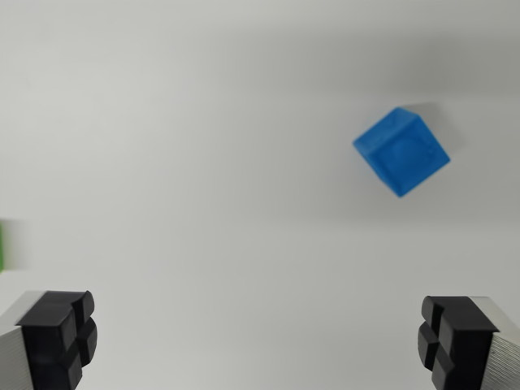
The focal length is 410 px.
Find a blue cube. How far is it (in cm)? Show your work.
Pixel: (400, 148)
Edges: (379, 121), (425, 179)
Size in pixels = sqrt((425 - 379)^2 + (179 - 121)^2) = 74 px
Real size: about 6.9 cm
Depth = focal length * real size / size in pixels = 410 * 6.9 / 74 = 38.2 cm
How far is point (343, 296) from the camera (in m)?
0.46
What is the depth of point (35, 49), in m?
0.36
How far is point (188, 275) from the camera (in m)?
0.44
